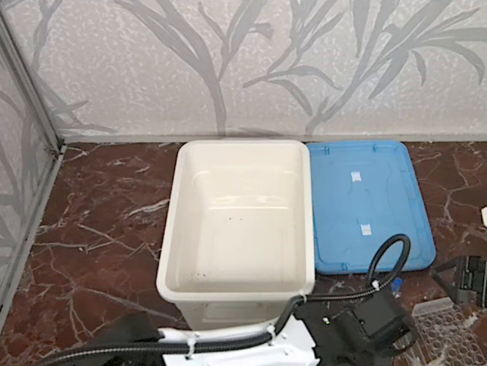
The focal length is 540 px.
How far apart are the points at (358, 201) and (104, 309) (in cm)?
53.4
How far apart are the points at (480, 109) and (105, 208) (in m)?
0.855
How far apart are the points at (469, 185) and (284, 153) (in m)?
0.435
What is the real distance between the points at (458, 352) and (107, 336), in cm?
61.7
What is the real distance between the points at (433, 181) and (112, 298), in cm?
70.0
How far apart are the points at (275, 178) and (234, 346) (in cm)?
54.8
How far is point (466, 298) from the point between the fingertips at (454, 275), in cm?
9.2
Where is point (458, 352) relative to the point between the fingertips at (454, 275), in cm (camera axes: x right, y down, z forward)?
3.3, 14.1, 8.7
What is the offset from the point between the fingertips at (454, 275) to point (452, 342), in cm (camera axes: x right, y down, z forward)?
3.1, 13.1, 10.7
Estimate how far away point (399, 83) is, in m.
1.179
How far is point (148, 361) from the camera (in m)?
0.492
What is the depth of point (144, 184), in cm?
115.8
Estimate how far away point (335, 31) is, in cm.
107.3
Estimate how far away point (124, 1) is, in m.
1.014
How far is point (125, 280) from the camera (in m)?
1.009
